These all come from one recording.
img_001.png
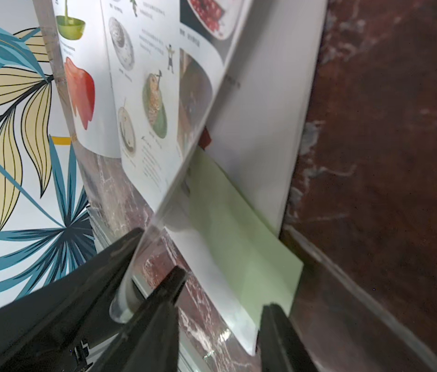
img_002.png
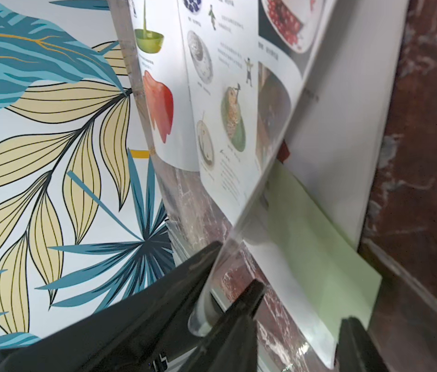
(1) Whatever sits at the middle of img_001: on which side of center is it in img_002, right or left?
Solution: right
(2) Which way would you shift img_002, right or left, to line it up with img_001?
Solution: left
